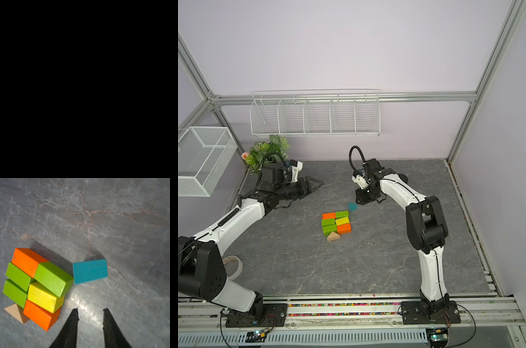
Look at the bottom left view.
For the fingers to line up with the green brick at (54,279), the hand should shift 6 cm left.
To be level with the green brick at (54,279), the gripper must still advance 6 cm.
